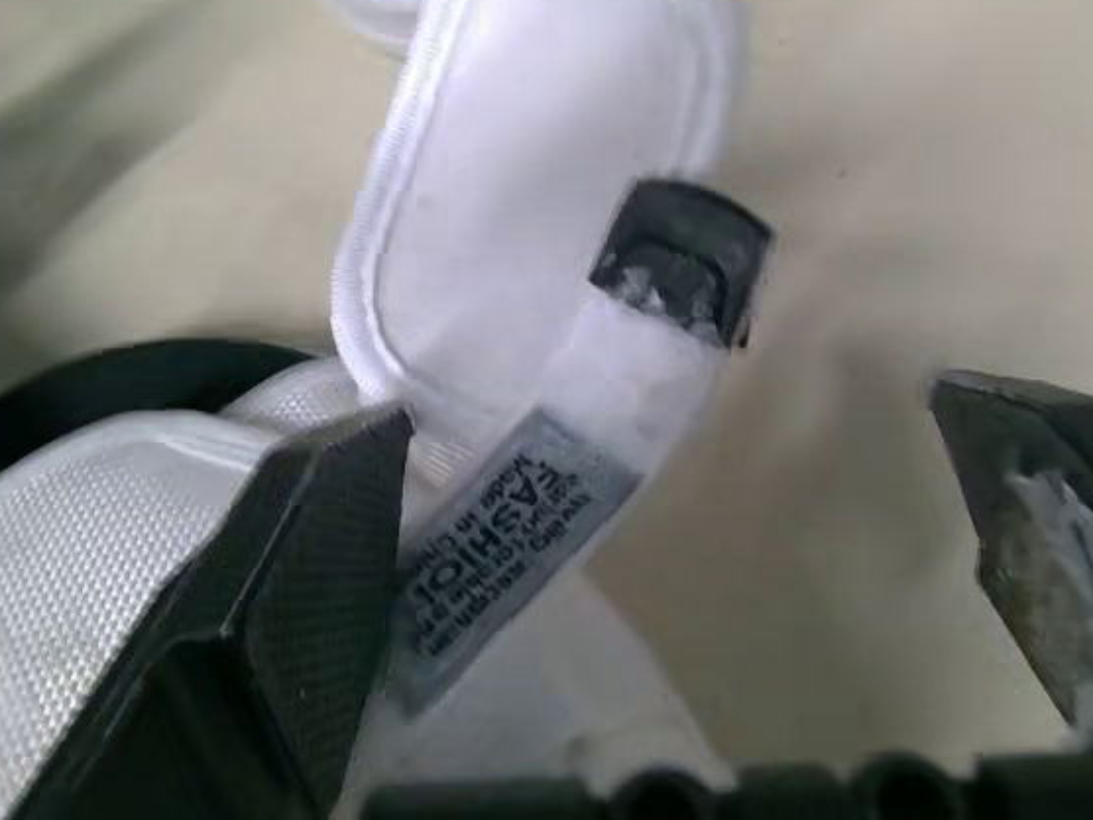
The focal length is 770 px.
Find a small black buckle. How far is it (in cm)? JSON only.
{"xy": [685, 262], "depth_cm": 8.9}
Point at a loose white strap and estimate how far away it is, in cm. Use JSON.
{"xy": [641, 376], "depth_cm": 8.6}
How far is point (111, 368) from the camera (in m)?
0.157
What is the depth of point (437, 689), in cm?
8.3
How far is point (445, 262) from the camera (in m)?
0.124
